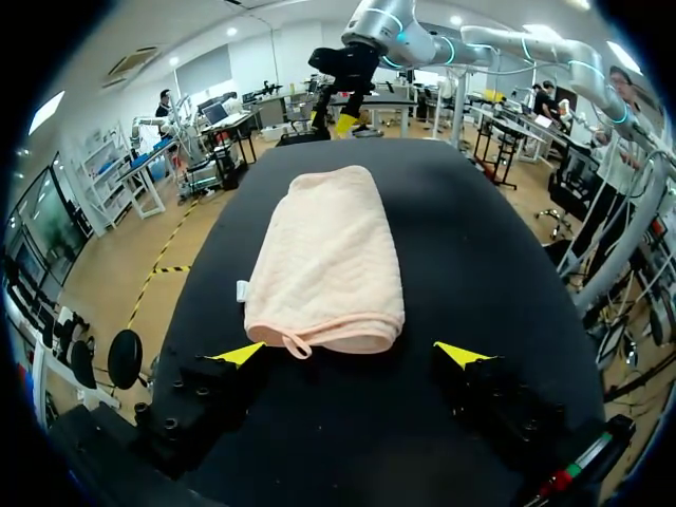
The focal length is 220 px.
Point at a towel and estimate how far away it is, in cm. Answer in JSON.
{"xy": [325, 263], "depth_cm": 27.2}
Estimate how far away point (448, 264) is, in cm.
31.2
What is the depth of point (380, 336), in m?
0.206
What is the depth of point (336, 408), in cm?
19.3
